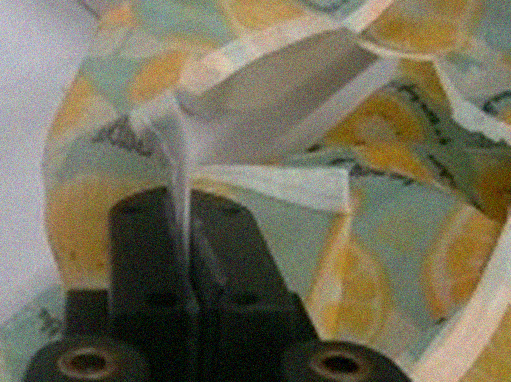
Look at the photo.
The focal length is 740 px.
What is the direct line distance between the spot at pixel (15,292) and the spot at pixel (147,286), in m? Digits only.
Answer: 0.156
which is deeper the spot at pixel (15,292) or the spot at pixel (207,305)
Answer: spot at pixel (15,292)
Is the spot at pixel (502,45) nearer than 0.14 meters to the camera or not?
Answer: No.
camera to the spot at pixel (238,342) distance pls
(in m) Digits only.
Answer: 0.084
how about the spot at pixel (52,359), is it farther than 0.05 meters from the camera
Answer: Yes.
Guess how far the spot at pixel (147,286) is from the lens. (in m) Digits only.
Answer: 0.089
